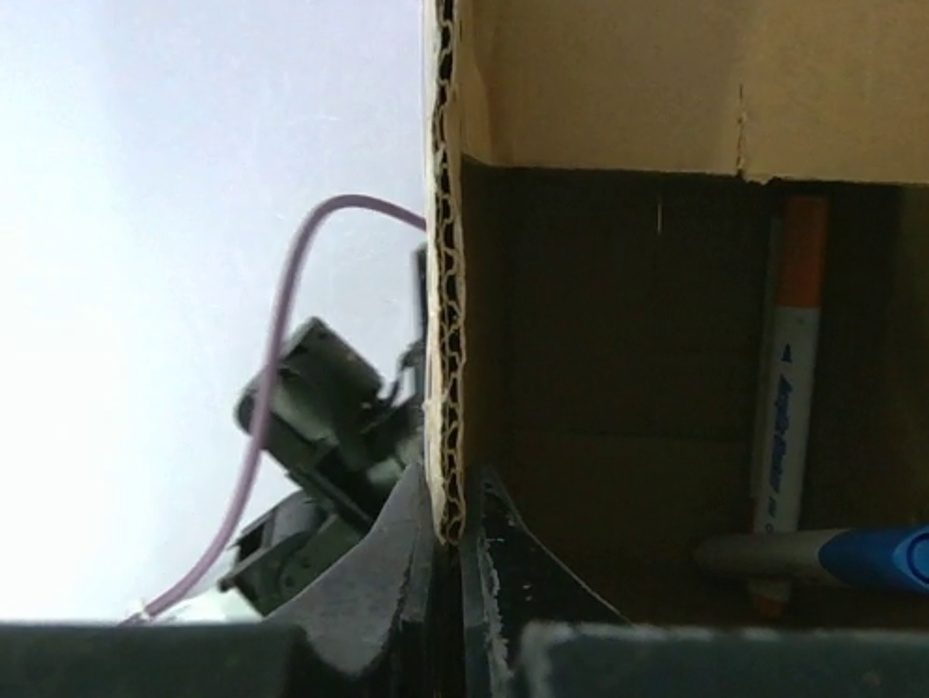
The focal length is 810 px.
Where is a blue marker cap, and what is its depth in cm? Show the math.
Pixel: (901, 560)
Edge pixels: (890, 528), (890, 588)
Span in the image = 588 − 528 = 60 px
Physical span ≈ 1.3 cm
Distance = focal length × physical span / span in the image = 810 × 1.3 / 60 = 17.6 cm
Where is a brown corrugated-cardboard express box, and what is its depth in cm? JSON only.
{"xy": [694, 64], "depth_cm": 14.6}
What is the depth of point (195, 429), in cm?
73.6
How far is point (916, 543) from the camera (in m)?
0.176
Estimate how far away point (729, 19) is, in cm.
14.5
